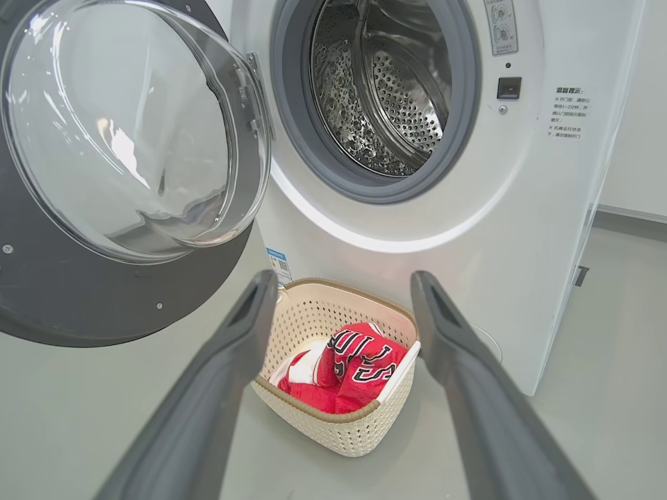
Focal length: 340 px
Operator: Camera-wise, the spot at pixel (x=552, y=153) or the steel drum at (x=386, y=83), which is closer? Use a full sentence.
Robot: The nearer to the camera, of the spot at pixel (x=552, y=153) and the steel drum at (x=386, y=83), is the spot at pixel (x=552, y=153).
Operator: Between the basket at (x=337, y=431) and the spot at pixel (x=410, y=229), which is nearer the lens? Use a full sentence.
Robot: When the spot at pixel (x=410, y=229) and the basket at (x=337, y=431) are compared by distance to the camera, the closer is the basket at (x=337, y=431).
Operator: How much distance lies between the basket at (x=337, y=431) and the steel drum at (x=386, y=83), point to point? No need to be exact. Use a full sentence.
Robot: The straight-line distance between the basket at (x=337, y=431) and the steel drum at (x=386, y=83) is 43 cm.
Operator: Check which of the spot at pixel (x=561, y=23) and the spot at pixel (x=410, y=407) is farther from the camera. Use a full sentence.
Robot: Of the spot at pixel (x=561, y=23) and the spot at pixel (x=410, y=407), the one sitting further away is the spot at pixel (x=410, y=407).
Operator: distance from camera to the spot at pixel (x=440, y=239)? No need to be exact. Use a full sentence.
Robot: Seen from the camera, the spot at pixel (x=440, y=239) lies at a depth of 45 cm.
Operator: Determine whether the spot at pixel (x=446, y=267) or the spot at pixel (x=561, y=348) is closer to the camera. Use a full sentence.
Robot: From the camera's viewpoint, the closer of the spot at pixel (x=446, y=267) and the spot at pixel (x=561, y=348) is the spot at pixel (x=446, y=267).
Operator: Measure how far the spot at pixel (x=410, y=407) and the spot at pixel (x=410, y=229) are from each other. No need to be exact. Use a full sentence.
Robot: Measured in 3D, the distance from the spot at pixel (x=410, y=407) to the spot at pixel (x=410, y=229) is 28 cm.
